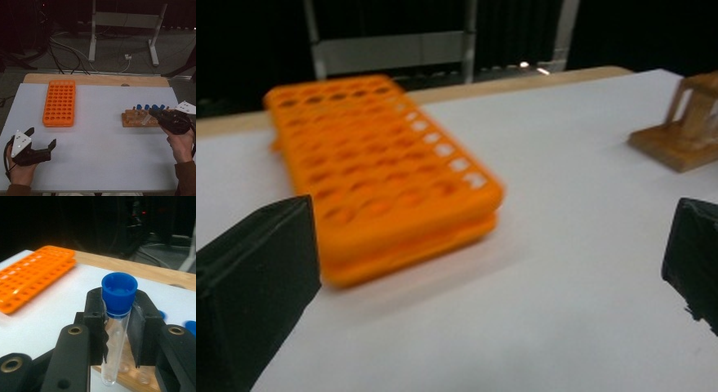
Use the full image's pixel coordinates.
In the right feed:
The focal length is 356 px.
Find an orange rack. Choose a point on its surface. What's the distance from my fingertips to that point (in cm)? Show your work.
Where the fingertips would meet: pixel (487, 220), depth ~ 11.4 cm
Orange rack: pixel (381, 183), depth ~ 23.1 cm
Forward = object depth - fingertip depth = 23.1 - 11.4 = 11.7 cm
Right of the fingertips ~ -5.9 cm
Down from the fingertips ~ -1.6 cm
Total distance = sqrt(forward**2 + right**2 + down**2) = sqrt(11.7**2 + (-5.9)**2 + (-1.6)**2) = 13.2 cm
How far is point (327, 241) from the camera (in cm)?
19.0
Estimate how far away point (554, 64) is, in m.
2.673
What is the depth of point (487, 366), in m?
0.186
